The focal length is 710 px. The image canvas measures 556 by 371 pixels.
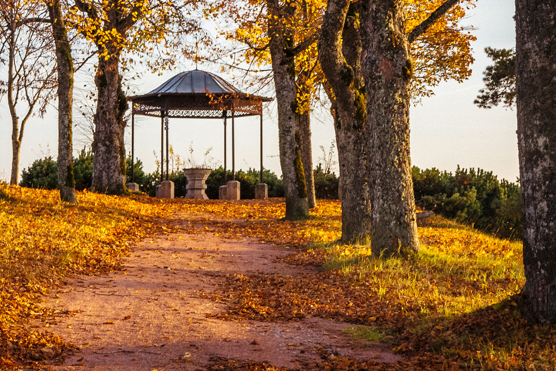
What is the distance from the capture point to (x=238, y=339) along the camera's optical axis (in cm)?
713

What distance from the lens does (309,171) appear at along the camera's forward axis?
19.9 metres

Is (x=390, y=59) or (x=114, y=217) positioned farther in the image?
(x=114, y=217)

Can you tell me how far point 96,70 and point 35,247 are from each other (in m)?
12.2

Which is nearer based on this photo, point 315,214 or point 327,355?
point 327,355

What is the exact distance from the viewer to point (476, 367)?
20.0ft

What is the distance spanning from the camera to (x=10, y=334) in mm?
6577

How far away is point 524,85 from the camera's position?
653cm

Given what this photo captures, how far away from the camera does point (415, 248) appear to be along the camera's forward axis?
1101 cm

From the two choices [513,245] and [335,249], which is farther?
[513,245]

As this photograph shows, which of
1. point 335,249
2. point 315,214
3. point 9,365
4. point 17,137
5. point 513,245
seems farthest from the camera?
point 17,137

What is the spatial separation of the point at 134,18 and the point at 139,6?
0.46m

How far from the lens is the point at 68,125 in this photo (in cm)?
1674

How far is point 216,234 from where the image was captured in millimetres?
15428

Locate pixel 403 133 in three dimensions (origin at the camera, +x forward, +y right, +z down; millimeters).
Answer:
(10924, 1851, -778)

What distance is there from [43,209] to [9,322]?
24.6 ft

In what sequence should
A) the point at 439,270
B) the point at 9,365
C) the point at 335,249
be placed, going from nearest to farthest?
1. the point at 9,365
2. the point at 439,270
3. the point at 335,249

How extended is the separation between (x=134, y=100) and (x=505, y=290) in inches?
775

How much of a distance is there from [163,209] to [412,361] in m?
14.2

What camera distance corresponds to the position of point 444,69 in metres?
23.6

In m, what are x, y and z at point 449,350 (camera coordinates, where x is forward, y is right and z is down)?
(6.54, 1.51, 1.47)

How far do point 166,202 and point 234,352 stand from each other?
16254 millimetres

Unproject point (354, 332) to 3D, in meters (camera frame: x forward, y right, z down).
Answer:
(7.54, 0.78, 1.53)
